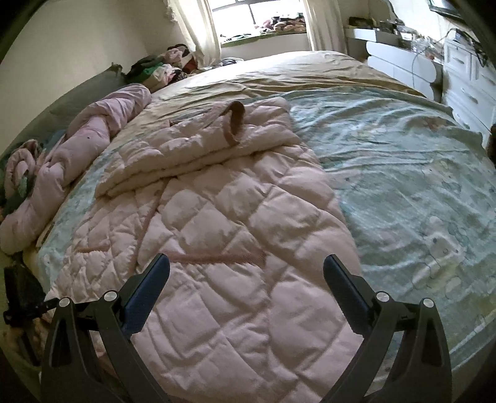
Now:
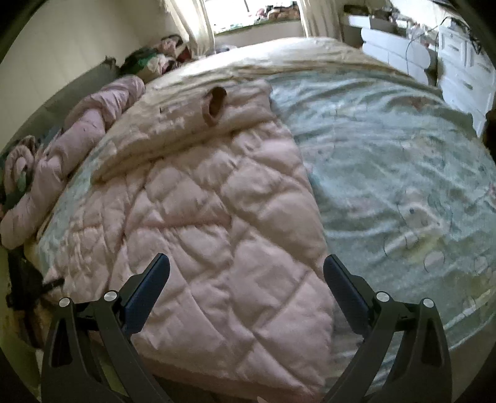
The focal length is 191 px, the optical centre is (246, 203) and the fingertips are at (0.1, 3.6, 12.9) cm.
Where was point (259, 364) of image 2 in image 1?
[302, 401]
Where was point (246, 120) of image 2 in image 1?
[269, 141]
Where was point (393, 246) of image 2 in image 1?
[419, 277]
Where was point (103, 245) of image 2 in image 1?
[112, 273]
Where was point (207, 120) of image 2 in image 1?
[228, 139]
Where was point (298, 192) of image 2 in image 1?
[335, 227]
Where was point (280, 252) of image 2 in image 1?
[321, 293]
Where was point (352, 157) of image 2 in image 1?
[379, 185]
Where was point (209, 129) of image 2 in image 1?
[229, 149]
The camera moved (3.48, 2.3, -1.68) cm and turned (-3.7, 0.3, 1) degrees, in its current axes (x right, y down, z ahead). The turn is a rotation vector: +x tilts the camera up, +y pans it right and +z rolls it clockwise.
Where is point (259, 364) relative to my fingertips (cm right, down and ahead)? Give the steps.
In image 1: (302, 401)
Lens distortion: too large to triangulate
Depth ≈ 10.4 cm
Right of the camera ≈ 1.0 cm
Down from the camera ≈ 12.1 cm
Offset = (right, down, depth) − fingertips = (1.0, 12.1, 10.4) − (0.1, 3.6, 12.9) = (0.9, 8.5, -2.5) cm
Between the fingers? no
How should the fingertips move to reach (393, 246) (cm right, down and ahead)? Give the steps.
In image 1: (419, 277)
Lens distortion: too large to triangulate
Depth ≈ 15.2 cm
Right of the camera ≈ 15.3 cm
Down from the camera ≈ 4.5 cm
Offset = (right, down, depth) − fingertips = (15.3, 4.5, 15.2) − (0.1, 3.6, 12.9) = (15.2, 0.9, 2.3) cm
Between the fingers? no
